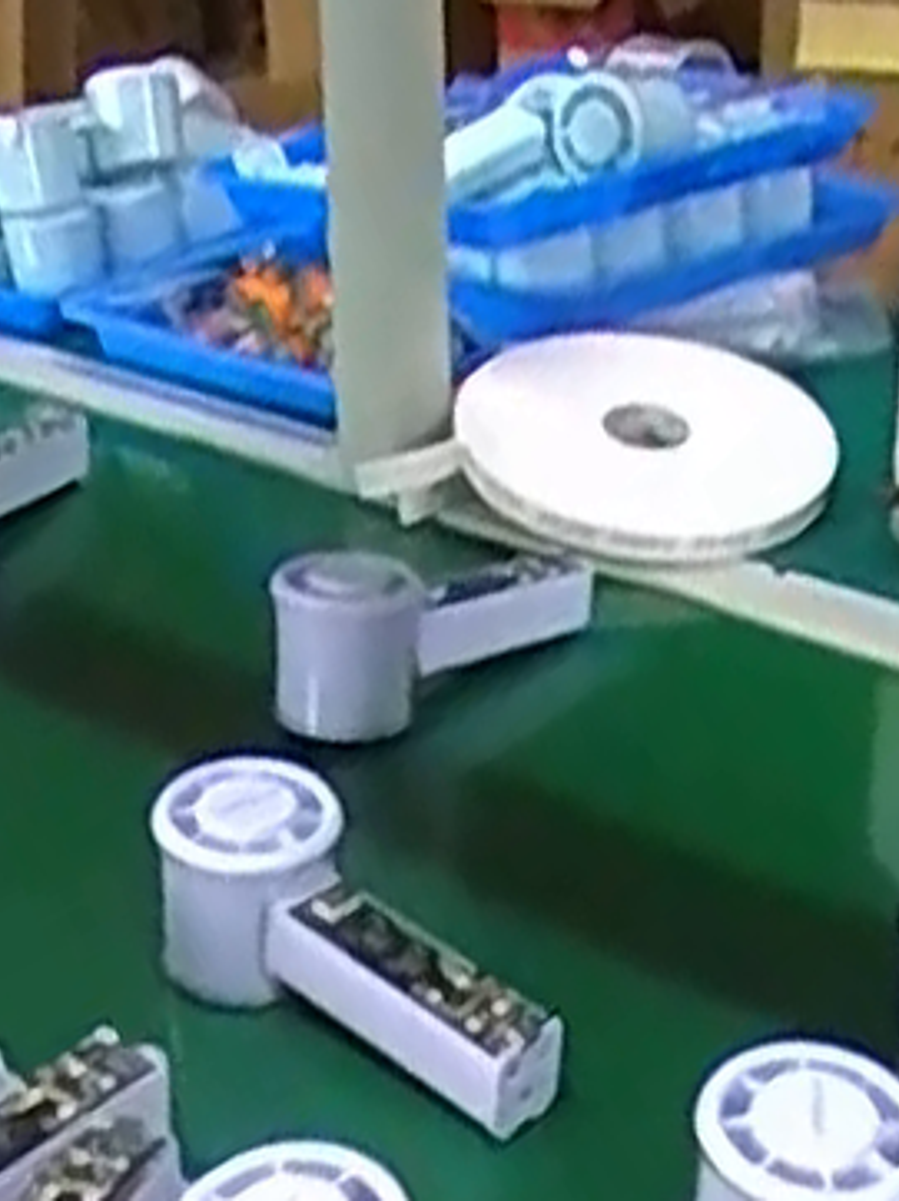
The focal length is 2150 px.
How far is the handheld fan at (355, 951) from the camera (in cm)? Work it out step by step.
Opposite edges: (148, 827), (565, 1024)
Actual size ~ 13.9 cm
Size in the image = sqrt((565 - 148)**2 + (1024 - 827)**2) = 461 px
Distance from the camera = focal length * actual size / size in the image = 2150 * 13.9 / 461 = 64.8 cm
